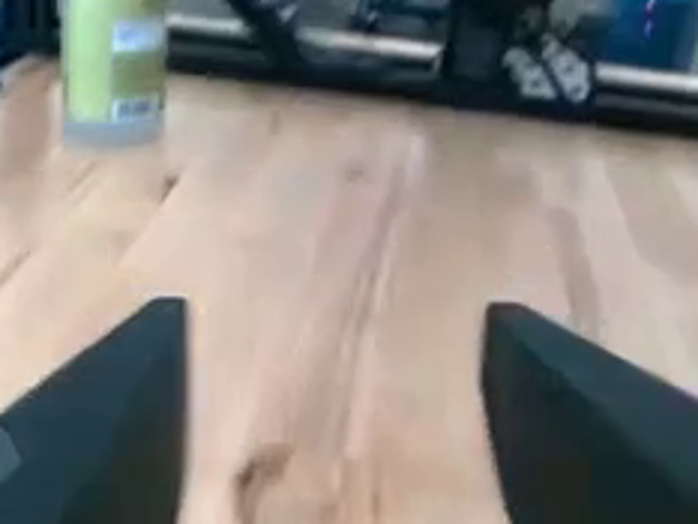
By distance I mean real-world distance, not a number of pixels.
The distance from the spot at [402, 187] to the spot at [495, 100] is 18 cm.
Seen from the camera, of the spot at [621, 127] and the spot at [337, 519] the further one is the spot at [621, 127].
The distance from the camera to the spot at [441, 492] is 36 cm.
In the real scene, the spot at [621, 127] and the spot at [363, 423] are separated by 44 cm, point to point.
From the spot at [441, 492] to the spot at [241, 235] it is 21 cm.
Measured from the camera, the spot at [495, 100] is 75 cm away.
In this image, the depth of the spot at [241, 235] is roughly 52 cm.
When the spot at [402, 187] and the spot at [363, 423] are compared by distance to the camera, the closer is the spot at [363, 423].
